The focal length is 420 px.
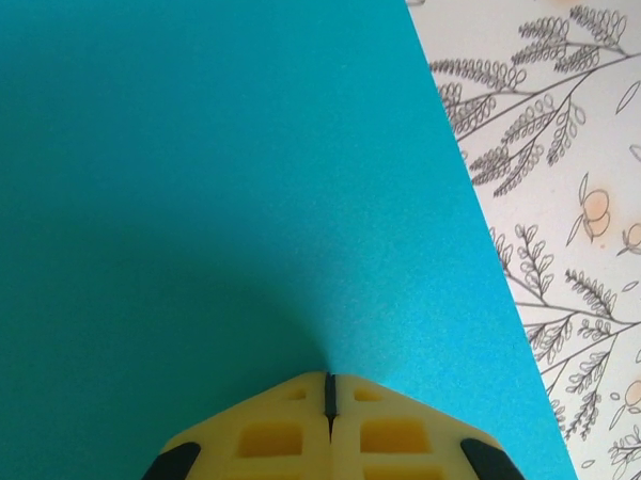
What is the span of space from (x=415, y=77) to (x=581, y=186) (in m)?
0.059

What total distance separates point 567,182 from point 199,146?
9.4 cm

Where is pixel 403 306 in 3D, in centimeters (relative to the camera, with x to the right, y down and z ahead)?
(2.0, 1.6, 9.8)

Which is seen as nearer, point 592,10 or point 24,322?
point 24,322

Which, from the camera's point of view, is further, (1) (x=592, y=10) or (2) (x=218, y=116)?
(1) (x=592, y=10)

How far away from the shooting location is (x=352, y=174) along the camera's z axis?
8.8cm

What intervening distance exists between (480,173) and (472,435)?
6.0cm

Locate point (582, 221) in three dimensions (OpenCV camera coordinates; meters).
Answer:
(0.072, -0.005, 0.114)

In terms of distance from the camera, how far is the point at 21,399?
0.076m

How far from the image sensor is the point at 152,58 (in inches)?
2.84

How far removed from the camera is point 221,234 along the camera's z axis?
0.081 meters

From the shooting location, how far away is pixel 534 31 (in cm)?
9.7

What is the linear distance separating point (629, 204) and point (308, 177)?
0.098m

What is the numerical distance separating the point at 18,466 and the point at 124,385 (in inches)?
0.92

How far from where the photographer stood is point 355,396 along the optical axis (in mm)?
79

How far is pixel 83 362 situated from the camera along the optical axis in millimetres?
78

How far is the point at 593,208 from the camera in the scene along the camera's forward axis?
0.374 ft

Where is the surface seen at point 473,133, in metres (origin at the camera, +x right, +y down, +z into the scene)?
(0.036, -0.025, 0.097)

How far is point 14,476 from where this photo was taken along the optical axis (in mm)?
78

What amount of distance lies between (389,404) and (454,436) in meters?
0.014

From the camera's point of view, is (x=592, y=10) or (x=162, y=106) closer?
(x=162, y=106)
